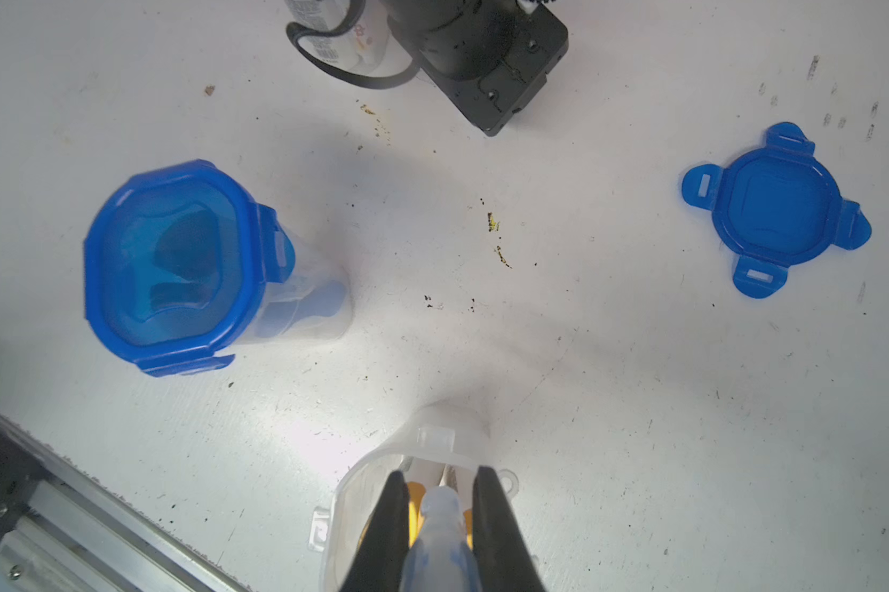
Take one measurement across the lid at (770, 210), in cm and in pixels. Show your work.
Actual span: about 9.5 cm
Endpoints: (721, 238), (831, 176)
Span in the image = sqrt((831 - 721)^2 + (238 - 176)^2) = 126 px
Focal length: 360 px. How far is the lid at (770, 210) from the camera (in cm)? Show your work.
Distance from the camera = focal length * actual span / span in the image = 360 * 9.5 / 126 = 27.1 cm
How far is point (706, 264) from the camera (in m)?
0.28
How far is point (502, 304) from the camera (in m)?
0.28
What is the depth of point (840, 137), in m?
0.28
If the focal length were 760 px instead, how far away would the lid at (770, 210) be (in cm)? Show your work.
Distance from the camera = focal length * actual span / span in the image = 760 * 9.5 / 126 = 57.3 cm
